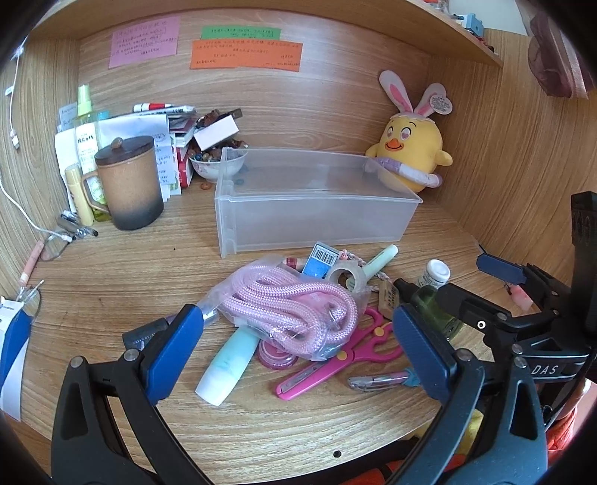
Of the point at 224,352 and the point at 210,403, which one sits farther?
the point at 224,352

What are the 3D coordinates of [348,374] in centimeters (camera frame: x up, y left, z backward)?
(-11.0, -4.2, -16.6)

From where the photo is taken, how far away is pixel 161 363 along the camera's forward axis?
0.062 meters

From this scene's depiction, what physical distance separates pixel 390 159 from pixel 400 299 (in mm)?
283

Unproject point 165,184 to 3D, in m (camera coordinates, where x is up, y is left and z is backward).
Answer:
(0.095, 0.220, -0.327)

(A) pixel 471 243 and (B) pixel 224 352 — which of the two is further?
(A) pixel 471 243

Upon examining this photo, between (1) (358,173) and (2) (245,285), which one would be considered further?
(1) (358,173)

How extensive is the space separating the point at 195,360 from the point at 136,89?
0.466m

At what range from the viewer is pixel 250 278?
0.196 meters

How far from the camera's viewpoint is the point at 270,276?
20.2cm

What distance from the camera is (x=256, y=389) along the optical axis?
0.148 meters

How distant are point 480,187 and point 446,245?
0.156m

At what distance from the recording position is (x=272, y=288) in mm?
188

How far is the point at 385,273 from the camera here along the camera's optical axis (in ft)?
0.874

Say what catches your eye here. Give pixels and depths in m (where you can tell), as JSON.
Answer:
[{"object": "mint tube", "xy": [228, 369], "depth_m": 0.144}, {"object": "clear plastic bin", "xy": [317, 209]}, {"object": "brown lidded mug", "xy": [129, 183], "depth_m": 0.223}, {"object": "tape roll", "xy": [347, 278], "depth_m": 0.219}, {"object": "white bottle", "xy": [435, 272], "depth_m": 0.204}, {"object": "bead bowl", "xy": [216, 164]}]

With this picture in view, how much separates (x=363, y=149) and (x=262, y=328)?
48.6 centimetres

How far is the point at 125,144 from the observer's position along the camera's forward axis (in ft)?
0.717

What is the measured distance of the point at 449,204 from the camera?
42.6 cm
